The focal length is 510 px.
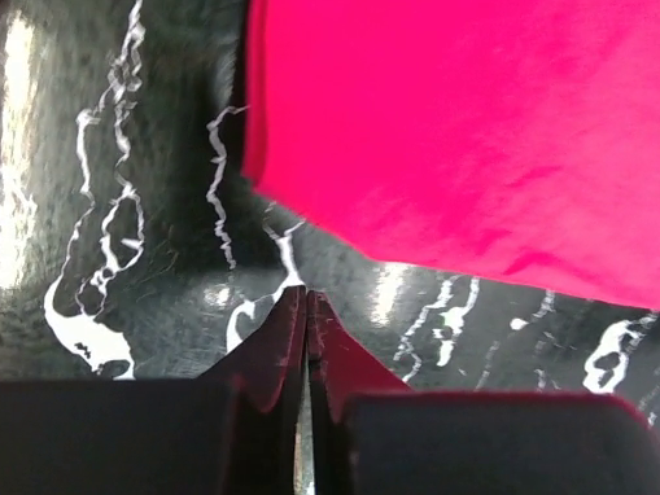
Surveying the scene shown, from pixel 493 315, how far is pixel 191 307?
0.379 ft

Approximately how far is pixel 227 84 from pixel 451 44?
6.6 cm

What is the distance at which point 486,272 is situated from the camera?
0.19 metres

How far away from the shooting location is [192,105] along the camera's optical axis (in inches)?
5.28

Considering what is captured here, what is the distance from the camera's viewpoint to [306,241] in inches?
6.35

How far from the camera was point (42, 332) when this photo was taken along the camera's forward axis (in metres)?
0.15

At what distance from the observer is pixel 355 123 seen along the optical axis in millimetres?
147

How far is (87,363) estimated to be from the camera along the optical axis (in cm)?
15.5

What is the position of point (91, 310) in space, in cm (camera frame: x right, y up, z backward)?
(-7.1, -1.9, -14.8)

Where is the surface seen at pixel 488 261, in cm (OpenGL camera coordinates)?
(5.7, -0.5, -18.4)

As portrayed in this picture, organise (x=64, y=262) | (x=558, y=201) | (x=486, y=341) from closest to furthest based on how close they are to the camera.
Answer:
(x=64, y=262)
(x=558, y=201)
(x=486, y=341)

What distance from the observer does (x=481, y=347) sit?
0.673 ft

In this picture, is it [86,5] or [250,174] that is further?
[250,174]

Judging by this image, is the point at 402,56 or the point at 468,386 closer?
the point at 402,56

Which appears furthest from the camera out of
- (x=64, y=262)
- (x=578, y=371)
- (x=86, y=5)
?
(x=578, y=371)

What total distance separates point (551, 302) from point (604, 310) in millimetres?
31

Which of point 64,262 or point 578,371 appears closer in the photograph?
point 64,262

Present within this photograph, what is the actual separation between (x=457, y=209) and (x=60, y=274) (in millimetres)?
125

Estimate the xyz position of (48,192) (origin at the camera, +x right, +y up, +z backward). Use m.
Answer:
(-0.075, 0.015, -0.132)

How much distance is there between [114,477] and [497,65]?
0.16m

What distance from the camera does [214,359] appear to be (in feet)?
0.55

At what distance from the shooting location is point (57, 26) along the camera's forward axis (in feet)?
0.39

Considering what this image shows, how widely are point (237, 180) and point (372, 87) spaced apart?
0.155 ft
